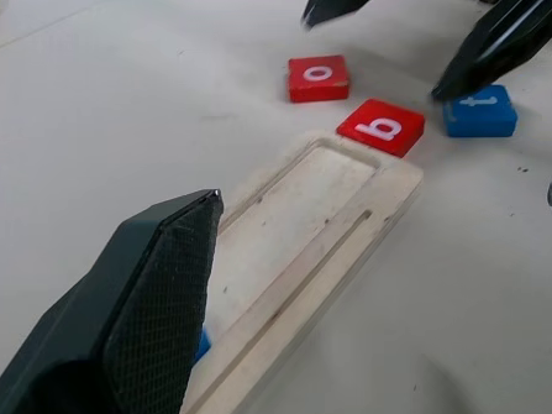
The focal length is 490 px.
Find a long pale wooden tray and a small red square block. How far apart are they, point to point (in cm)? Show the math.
Long pale wooden tray: pixel (301, 225), depth ≈ 18.3 cm
Small red square block: pixel (387, 126), depth ≈ 22.2 cm
Offset across the image ≈ 5.4 cm
Depth offset = 22.2 - 18.3 = 3.9 cm
Straight-line distance = sqrt(offset across the image^2 + depth offset^2) = sqrt(5.4^2 + 3.9^2) = 6.7 cm
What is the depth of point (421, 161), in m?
0.21
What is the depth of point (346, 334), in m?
0.15
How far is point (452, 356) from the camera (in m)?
0.14
